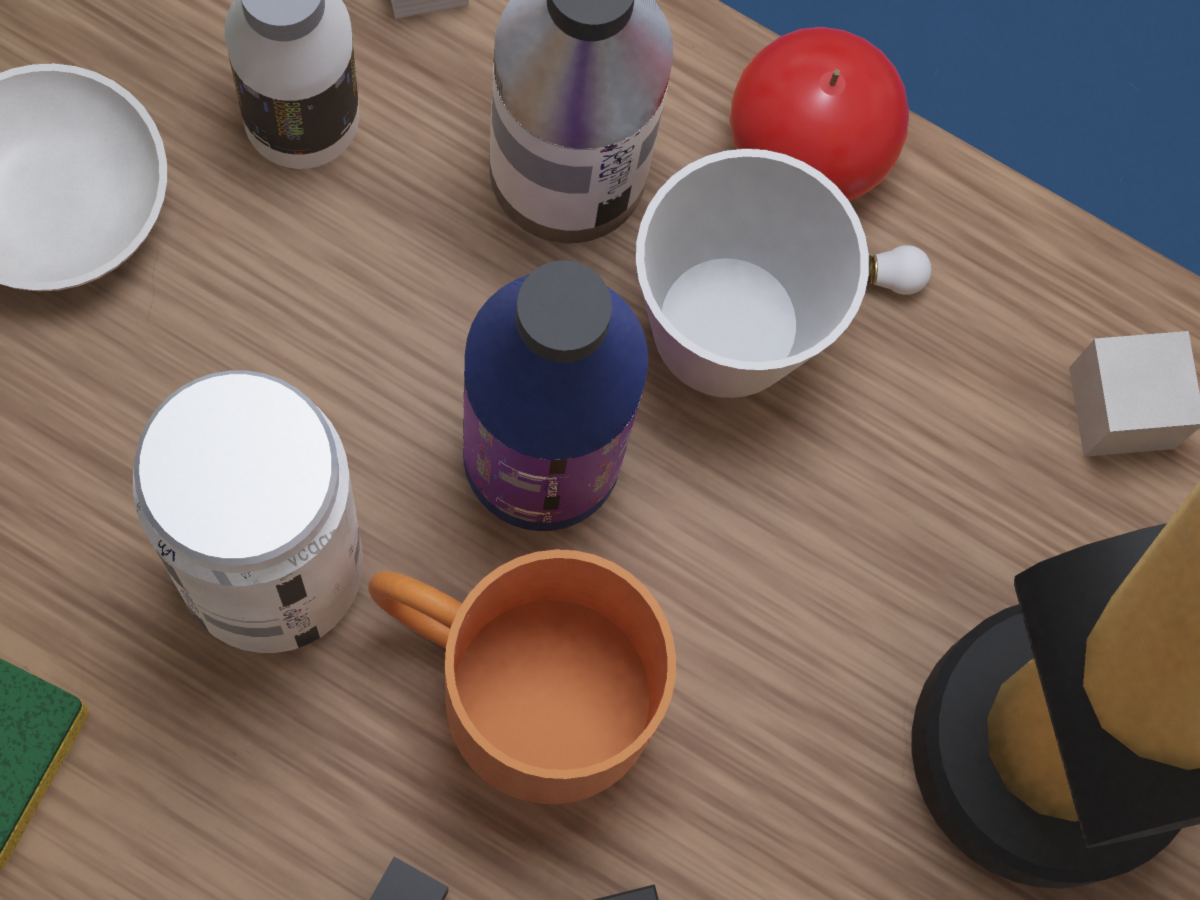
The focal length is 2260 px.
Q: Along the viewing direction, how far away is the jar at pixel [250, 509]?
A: 72.1 cm.
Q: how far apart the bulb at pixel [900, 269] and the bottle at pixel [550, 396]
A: 21.5 cm.
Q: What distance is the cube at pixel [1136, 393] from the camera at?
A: 87.1 cm.
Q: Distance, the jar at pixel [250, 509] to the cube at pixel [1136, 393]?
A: 35.4 cm.
